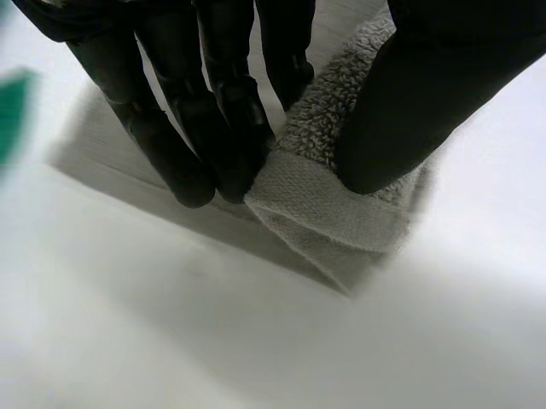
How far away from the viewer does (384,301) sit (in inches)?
8.67

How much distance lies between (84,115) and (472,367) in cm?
34.0

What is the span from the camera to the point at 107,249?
0.806ft

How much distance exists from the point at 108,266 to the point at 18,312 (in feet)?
0.239

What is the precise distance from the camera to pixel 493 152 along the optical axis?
0.242m

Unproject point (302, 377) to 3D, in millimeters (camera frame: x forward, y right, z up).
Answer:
(212, 18, -109)

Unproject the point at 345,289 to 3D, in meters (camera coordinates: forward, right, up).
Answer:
(0.224, 0.048, -0.055)

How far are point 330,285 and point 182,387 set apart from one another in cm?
11.7

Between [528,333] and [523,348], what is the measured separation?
1.0 centimetres

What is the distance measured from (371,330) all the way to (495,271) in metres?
0.091

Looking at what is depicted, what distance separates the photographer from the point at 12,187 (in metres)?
0.268

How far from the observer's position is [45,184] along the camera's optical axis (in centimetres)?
26.5

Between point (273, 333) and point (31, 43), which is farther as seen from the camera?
point (31, 43)

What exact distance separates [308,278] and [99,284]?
150mm

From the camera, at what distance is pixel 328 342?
21.6 cm

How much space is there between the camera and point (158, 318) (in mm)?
229

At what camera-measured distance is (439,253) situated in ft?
0.740

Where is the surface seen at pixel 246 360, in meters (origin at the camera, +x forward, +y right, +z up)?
(0.217, -0.018, -0.100)

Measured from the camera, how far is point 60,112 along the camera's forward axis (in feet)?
0.924
